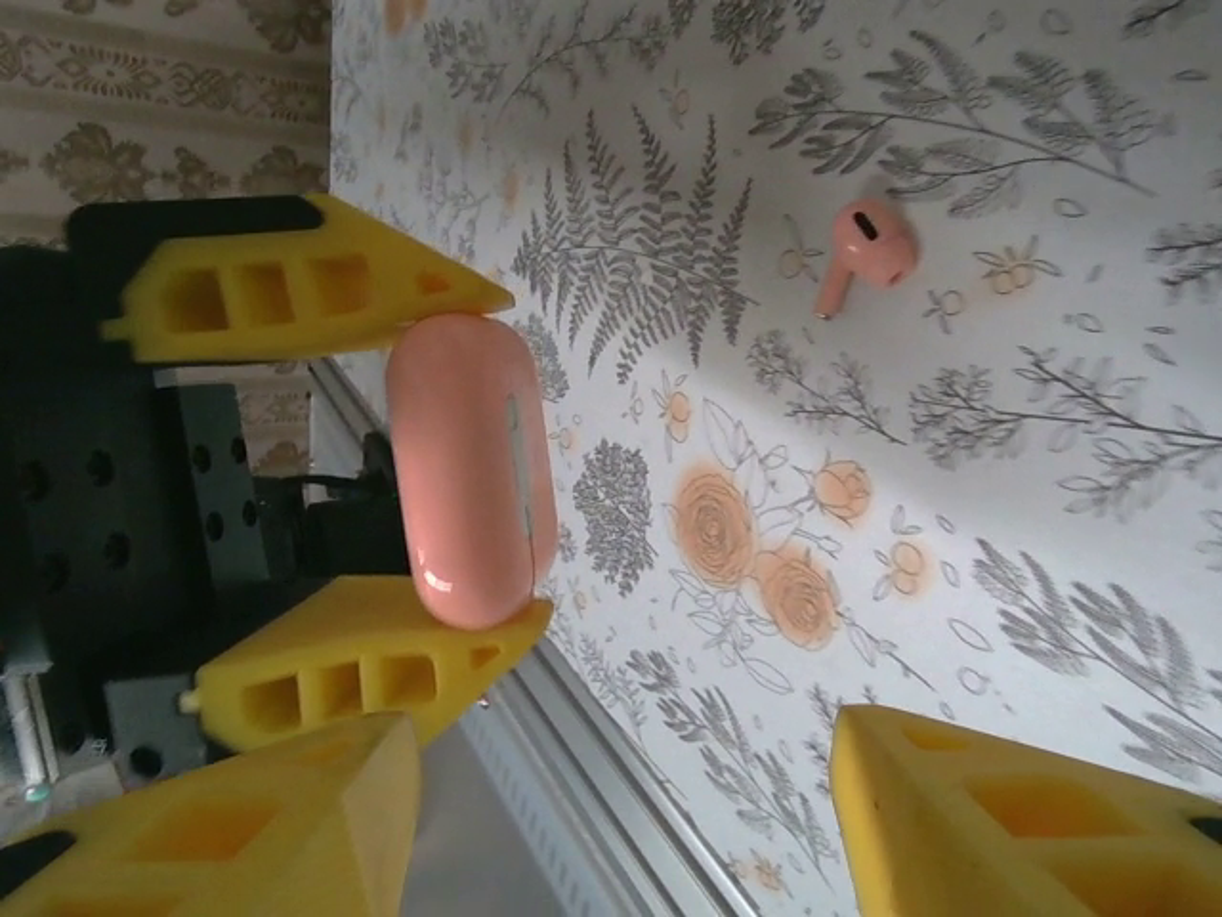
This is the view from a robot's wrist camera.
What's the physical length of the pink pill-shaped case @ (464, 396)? 57 millimetres
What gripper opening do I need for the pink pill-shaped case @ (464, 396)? 27 millimetres
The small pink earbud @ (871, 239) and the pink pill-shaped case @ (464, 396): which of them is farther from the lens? the small pink earbud
